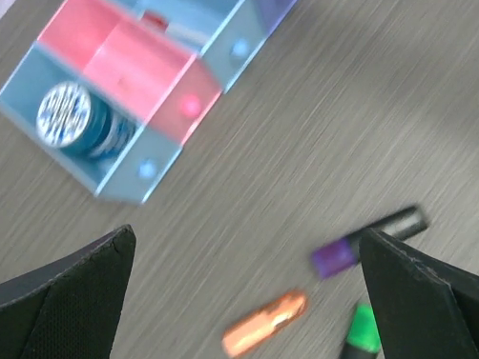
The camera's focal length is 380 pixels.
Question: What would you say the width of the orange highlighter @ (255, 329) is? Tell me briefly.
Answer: Width-wise, the orange highlighter @ (255, 329) comes in at 25 mm.

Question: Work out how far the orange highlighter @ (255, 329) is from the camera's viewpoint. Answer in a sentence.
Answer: The image puts the orange highlighter @ (255, 329) at a depth of 333 mm.

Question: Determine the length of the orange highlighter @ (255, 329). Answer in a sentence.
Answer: The maximum extent of the orange highlighter @ (255, 329) is roughly 88 mm.

